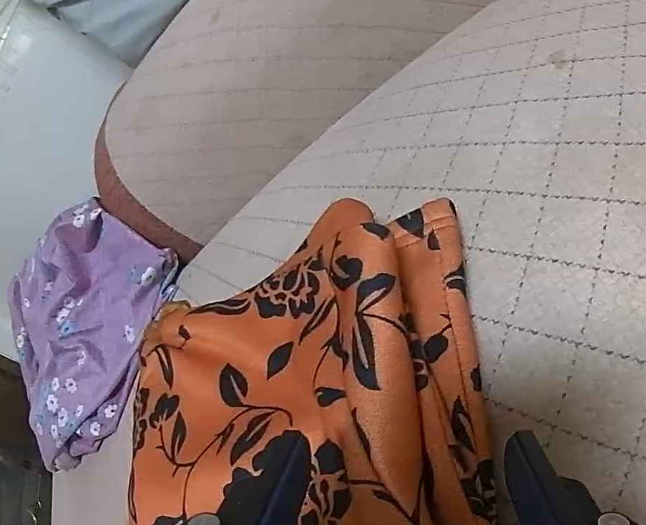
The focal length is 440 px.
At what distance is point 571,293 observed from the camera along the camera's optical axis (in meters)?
0.163

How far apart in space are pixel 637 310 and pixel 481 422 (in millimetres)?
76

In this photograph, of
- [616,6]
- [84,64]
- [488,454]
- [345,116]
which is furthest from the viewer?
[84,64]

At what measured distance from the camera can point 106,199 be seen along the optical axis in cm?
55.3

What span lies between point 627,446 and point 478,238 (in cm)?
12.7

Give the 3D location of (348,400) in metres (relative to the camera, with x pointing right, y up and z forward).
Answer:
(0.008, -0.049, 0.152)

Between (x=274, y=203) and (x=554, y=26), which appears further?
(x=274, y=203)

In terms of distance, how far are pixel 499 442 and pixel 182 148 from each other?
0.445m

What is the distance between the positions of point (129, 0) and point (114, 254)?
34.9 cm

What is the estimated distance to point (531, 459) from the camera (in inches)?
3.35

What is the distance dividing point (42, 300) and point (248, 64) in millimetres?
490

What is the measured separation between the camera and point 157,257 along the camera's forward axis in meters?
0.531

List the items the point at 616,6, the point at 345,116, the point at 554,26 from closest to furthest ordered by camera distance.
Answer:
the point at 616,6 → the point at 554,26 → the point at 345,116

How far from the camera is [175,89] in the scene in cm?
45.2

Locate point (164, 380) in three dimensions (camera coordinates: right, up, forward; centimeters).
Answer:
(-10.4, -7.1, 26.3)

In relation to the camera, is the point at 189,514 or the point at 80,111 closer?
the point at 189,514

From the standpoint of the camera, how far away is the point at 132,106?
19.37 inches

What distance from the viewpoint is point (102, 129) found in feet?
1.834

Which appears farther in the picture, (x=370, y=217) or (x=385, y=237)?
(x=370, y=217)

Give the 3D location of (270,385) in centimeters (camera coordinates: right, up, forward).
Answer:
(-2.7, -5.9, 21.0)

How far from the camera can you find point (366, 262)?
7.06 inches

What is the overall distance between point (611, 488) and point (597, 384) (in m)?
0.040

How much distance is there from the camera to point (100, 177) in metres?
0.554
